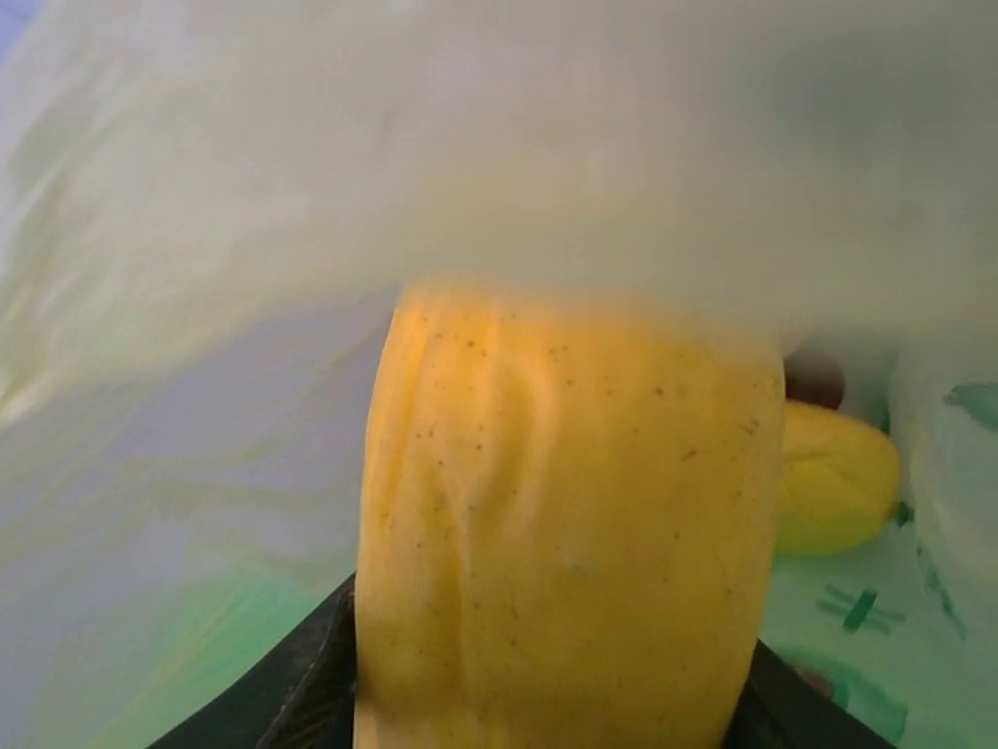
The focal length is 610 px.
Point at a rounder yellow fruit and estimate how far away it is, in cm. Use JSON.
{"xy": [839, 461], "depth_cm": 15.6}
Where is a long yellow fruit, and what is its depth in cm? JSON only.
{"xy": [573, 467], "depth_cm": 7.5}
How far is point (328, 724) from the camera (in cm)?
6.9
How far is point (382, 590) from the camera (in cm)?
7.8
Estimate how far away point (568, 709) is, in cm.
7.1
